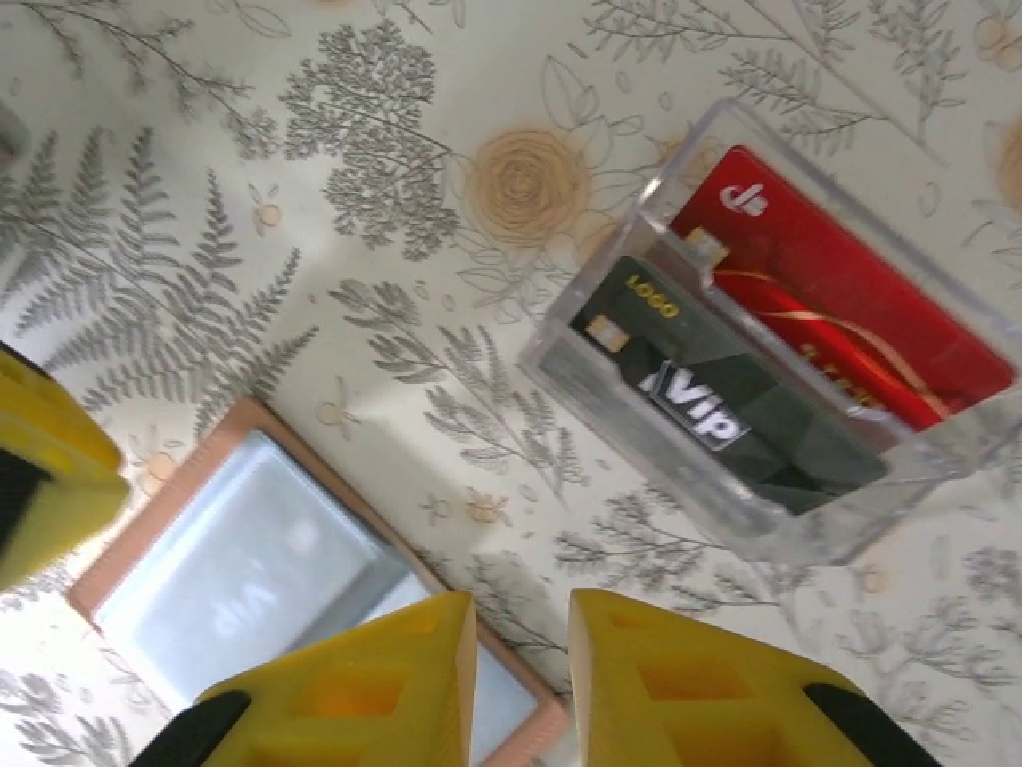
Input: In terms of the image's left and right, which way does the red credit card near (839,304) go to reach the black credit card near (676,352)?
A) left
B) right
Output: A)
Input: Assess: is the red credit card near (839,304) too wide for a finger spread of 4cm?
A) Yes
B) No
Output: B)
